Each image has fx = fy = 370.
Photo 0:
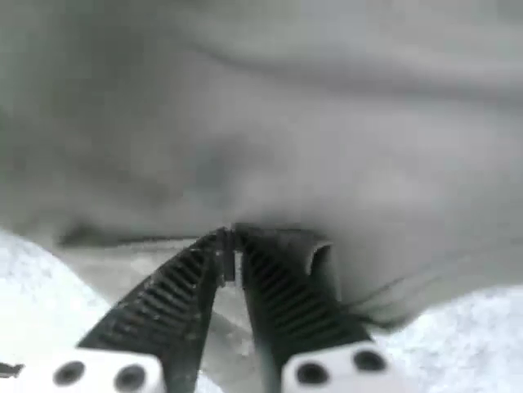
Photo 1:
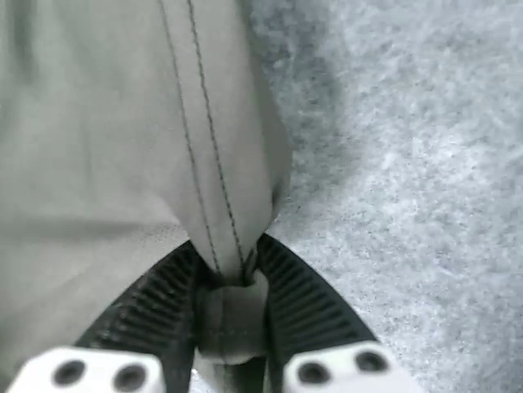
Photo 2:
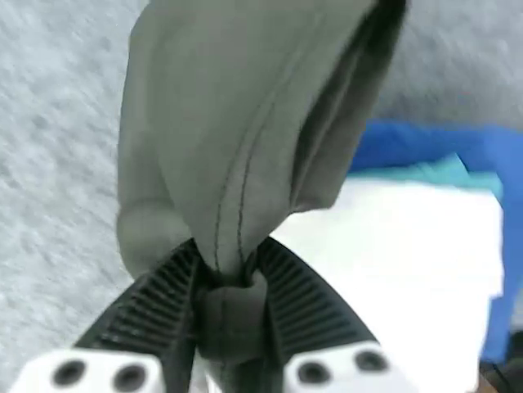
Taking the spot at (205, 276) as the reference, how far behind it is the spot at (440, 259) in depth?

Depth-wise, the spot at (440, 259) exceeds the spot at (205, 276) by 104 millimetres.

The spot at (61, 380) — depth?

The distance from the camera to the spot at (61, 380) is 71 millimetres.

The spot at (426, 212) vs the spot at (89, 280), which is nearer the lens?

Of the spot at (89, 280) and the spot at (426, 212), the one nearer the lens is the spot at (426, 212).

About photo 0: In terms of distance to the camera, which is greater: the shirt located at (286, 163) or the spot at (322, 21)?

Comparing how far the shirt located at (286, 163) and the spot at (322, 21) are from the camera, the farther is the shirt located at (286, 163).

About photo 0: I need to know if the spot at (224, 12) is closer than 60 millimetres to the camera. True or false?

false

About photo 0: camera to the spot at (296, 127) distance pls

Looking through the camera, the spot at (296, 127) is about 121 millimetres away.

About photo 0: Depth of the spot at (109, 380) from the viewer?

The spot at (109, 380) lies at roughly 70 millimetres from the camera.

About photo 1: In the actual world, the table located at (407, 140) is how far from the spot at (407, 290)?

In the real scene, the table located at (407, 140) and the spot at (407, 290) are separated by 73 millimetres, point to point.

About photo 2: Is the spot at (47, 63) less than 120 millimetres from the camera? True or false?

false

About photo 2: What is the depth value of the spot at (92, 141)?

The distance between the lens and the spot at (92, 141) is 252 millimetres.

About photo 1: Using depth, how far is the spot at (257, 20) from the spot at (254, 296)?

Measured in 3D, the distance from the spot at (257, 20) to the spot at (254, 296) is 84 millimetres.

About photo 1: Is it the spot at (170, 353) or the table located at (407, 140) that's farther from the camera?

Comparing the table located at (407, 140) and the spot at (170, 353), the more distant object is the table located at (407, 140).

